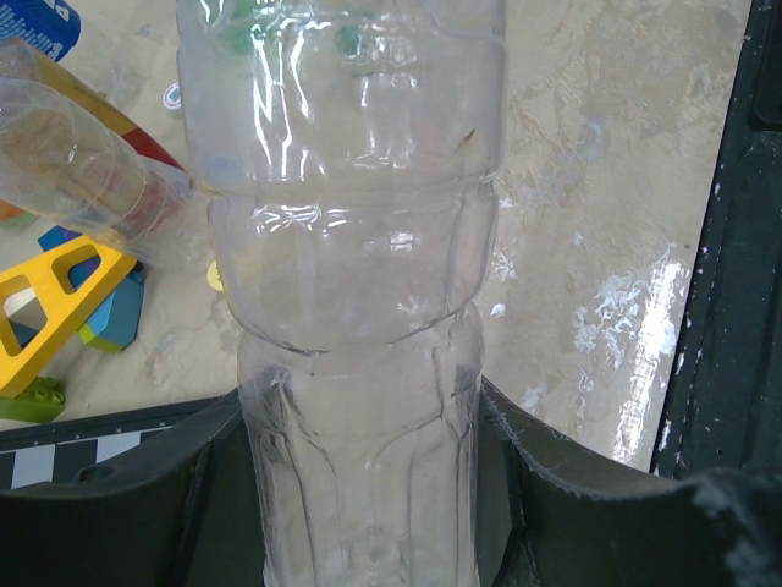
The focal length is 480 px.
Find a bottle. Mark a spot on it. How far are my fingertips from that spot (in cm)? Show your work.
Where the fingertips would meet: at (372, 376), depth ≈ 14.8 cm
Bottle: at (69, 171), depth ≈ 24.4 cm
Forward = object depth − fingertip depth = 24.4 − 14.8 = 9.6 cm
Right of the fingertips ≈ -16.3 cm
Down from the fingertips ≈ -8.9 cm
Distance = √(forward² + right² + down²) = √(9.6² + (-16.3)² + (-8.9)²) = 20.9 cm
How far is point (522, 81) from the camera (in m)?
0.355
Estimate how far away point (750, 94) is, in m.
0.310
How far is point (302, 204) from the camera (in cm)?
7.3
